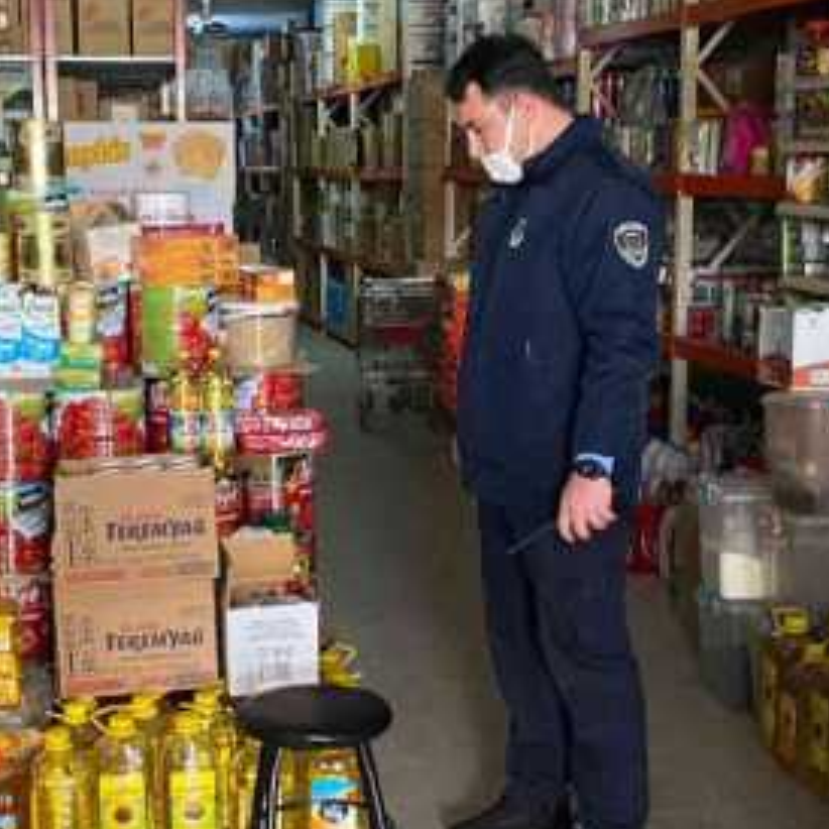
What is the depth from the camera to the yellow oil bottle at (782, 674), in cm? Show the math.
Opposite edges: (788, 604), (772, 752)
Actual span parallel to the image plane ≈ 39.5 cm
Apparent span = √((788 − 772)² + (752 − 604)²) = 149 px
Focal length ≈ 1530 px
Depth = focal length × actual span / apparent span = 1530 × 39.5 / 149 = 405.6 cm
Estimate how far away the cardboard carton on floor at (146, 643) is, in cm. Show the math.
Opposite edges: (54, 633), (219, 633)
Actual span parallel to the image plane ≈ 37.8 cm
Apparent span = 219 − 54 = 165 px
Depth = focal length × actual span / apparent span = 1530 × 37.8 / 165 = 350.5 cm
